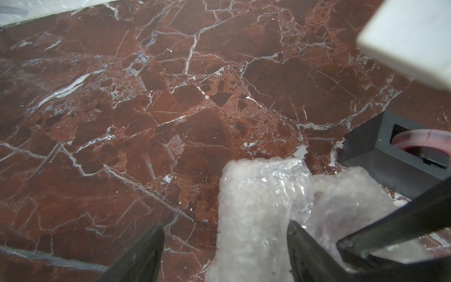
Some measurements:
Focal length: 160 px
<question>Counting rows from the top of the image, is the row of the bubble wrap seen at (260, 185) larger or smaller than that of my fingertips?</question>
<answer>smaller</answer>
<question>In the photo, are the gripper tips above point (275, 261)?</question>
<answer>yes</answer>
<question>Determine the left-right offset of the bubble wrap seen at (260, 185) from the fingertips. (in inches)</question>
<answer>right 0.9 inches</answer>
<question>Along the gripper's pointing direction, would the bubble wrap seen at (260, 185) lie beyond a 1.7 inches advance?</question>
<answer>no</answer>
